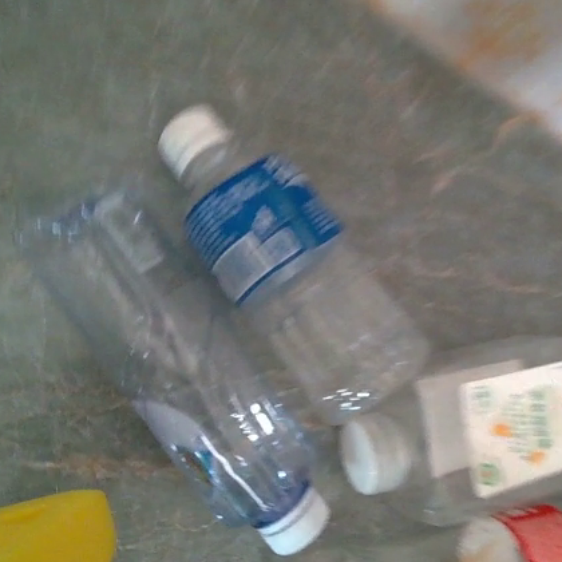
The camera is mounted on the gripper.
(1) Tell me the gap between the fingertips and the white cap located at (295, 523).
Solution: My estimate: 0.158 m.
